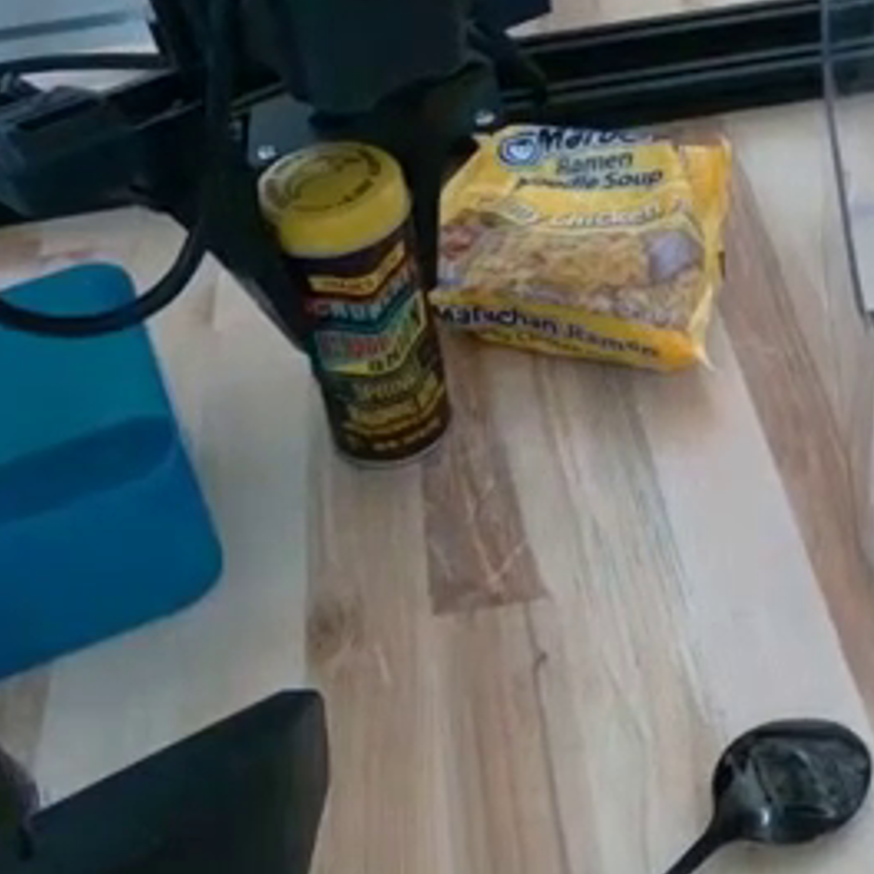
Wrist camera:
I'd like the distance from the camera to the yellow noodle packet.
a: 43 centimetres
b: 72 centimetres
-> a
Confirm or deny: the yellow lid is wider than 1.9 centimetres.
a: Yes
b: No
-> a
